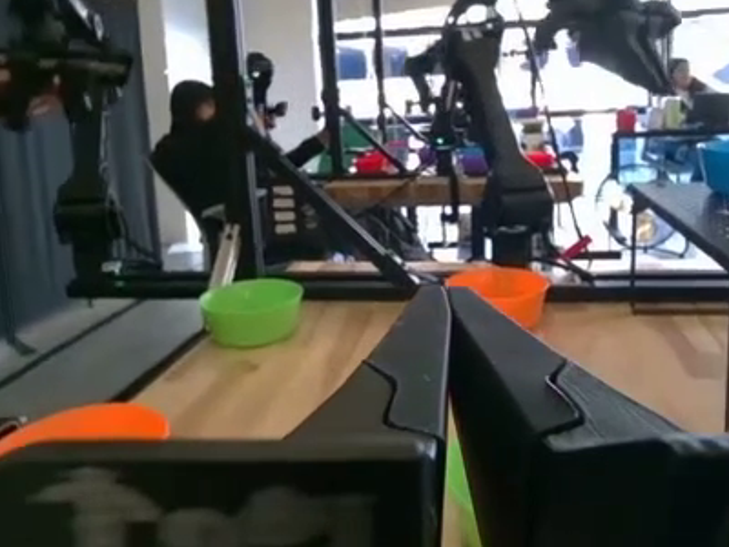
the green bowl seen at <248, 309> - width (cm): 10.6
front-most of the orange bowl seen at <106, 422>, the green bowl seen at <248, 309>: orange bowl
